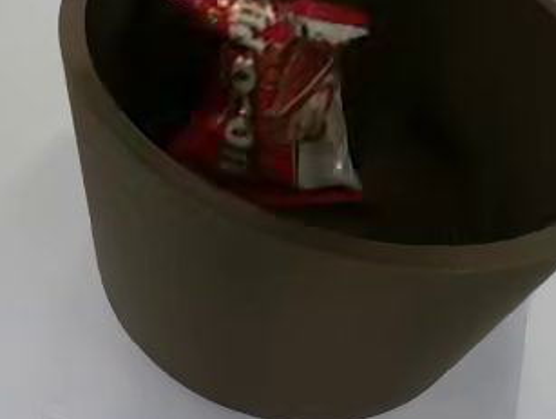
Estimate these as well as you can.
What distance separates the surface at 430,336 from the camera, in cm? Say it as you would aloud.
Fifteen centimetres

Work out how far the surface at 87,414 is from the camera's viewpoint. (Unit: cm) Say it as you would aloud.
Eighteen centimetres

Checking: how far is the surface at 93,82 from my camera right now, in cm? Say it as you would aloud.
Thirteen centimetres

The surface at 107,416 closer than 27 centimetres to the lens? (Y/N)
Y

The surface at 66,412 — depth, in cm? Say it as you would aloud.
Eighteen centimetres

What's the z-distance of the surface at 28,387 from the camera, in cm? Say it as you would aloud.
Eighteen centimetres

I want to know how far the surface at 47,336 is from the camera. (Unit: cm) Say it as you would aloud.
Nineteen centimetres

